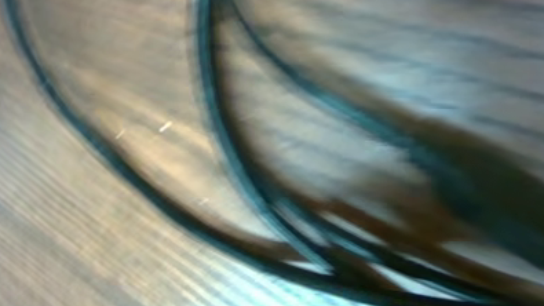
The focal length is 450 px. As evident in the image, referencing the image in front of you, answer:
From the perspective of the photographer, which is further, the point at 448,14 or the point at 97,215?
the point at 97,215

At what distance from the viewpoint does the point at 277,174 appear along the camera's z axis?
125mm

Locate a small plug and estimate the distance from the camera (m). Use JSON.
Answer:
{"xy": [504, 201], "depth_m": 0.101}

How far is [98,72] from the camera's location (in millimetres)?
146

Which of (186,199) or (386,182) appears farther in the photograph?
(186,199)

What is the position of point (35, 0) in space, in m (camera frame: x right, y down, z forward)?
(-0.082, -0.053, 0.153)

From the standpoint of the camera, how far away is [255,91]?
12.3 centimetres

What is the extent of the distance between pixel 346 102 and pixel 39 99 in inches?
4.55

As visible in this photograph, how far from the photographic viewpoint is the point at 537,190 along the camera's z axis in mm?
98

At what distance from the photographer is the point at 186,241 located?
144 mm

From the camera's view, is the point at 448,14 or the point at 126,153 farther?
the point at 126,153

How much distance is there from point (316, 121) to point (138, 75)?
0.196ft

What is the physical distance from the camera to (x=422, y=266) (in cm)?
11.2

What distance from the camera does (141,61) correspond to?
137mm

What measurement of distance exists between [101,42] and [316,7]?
0.239 feet

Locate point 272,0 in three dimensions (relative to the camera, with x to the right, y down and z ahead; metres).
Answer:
(0.000, -0.039, 0.116)

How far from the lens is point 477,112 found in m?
0.10

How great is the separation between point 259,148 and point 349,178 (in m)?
0.03
